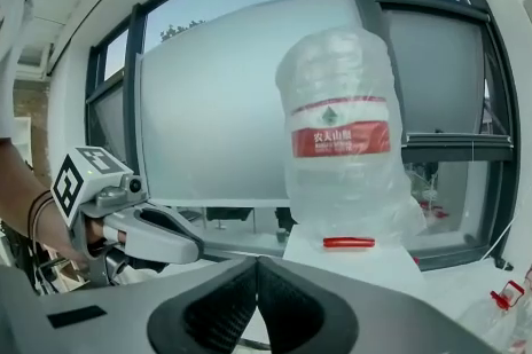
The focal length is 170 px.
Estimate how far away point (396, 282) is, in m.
0.235
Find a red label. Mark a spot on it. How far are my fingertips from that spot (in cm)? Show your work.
Where the fingertips would meet: pixel (244, 256), depth ~ 10.7 cm
Red label: pixel (360, 138), depth ~ 26.6 cm
Forward = object depth - fingertip depth = 26.6 - 10.7 = 15.9 cm
Right of the fingertips ~ 18.5 cm
Down from the fingertips ~ -11.5 cm
Straight-line distance = sqrt(forward**2 + right**2 + down**2) = sqrt(15.9**2 + 18.5**2 + (-11.5)**2) = 27.0 cm
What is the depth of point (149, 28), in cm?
114.1
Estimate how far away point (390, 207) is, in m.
0.270
